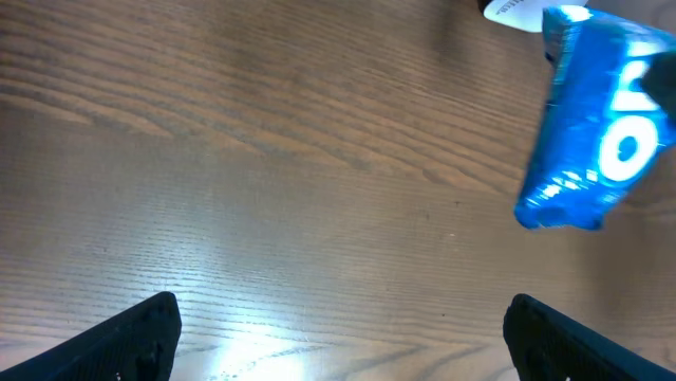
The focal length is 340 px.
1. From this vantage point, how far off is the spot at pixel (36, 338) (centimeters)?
Around 27.6 cm.
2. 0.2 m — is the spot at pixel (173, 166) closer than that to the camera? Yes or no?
no
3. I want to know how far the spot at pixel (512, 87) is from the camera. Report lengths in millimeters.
Looks like 384 mm.
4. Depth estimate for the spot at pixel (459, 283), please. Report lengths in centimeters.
I'd estimate 38.6 cm.
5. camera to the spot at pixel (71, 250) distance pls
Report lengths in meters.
I'd estimate 0.277 m.
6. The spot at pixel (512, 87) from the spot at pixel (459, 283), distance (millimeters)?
roughly 228 mm
